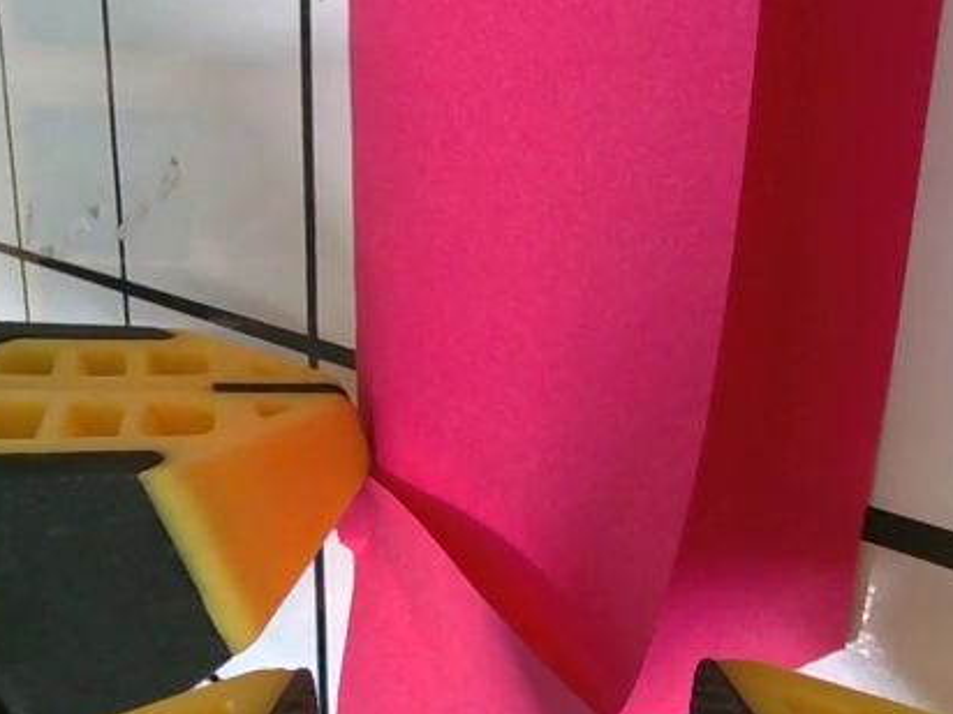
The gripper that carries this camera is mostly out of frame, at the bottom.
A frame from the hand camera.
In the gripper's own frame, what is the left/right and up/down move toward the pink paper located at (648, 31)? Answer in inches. Move the gripper 0.5 in to the right and 2.5 in up.
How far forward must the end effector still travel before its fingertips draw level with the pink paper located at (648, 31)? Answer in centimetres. About 2.3 cm.
